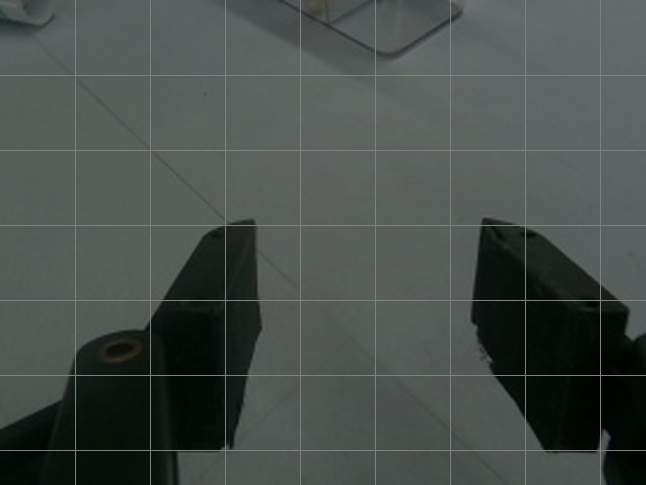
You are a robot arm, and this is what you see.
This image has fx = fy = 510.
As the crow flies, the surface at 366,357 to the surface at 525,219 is 7.7 cm.
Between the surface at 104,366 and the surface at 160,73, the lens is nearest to the surface at 104,366.
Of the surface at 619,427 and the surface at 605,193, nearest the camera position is the surface at 619,427.
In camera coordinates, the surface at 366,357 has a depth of 15.6 cm.
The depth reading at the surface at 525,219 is 18.1 cm.
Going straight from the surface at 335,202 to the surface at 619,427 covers 13.3 cm.
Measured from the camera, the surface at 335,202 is 19.1 cm away.
